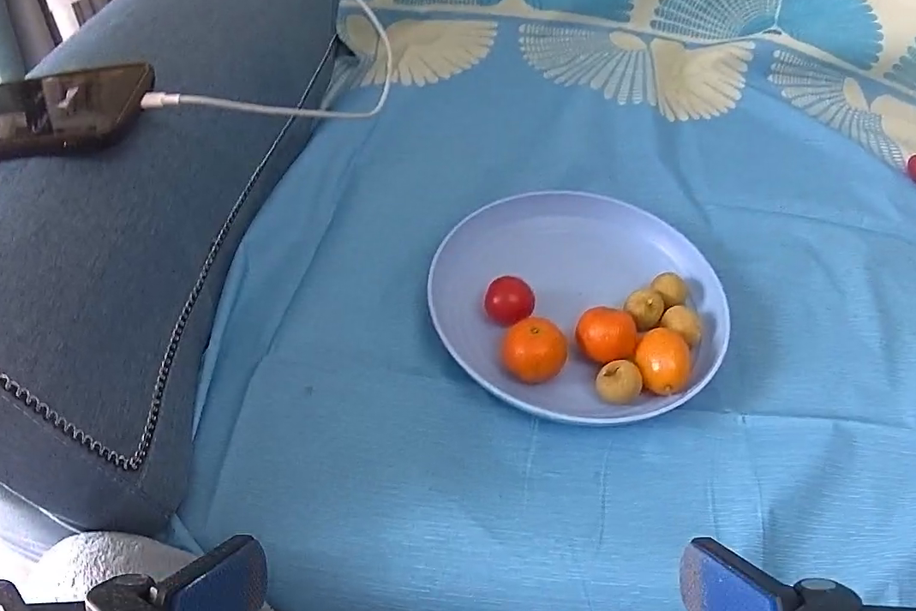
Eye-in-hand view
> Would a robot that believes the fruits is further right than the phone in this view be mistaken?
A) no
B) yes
A
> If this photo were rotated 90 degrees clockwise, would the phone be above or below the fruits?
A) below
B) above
B
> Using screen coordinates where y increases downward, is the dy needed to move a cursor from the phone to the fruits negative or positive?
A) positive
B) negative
A
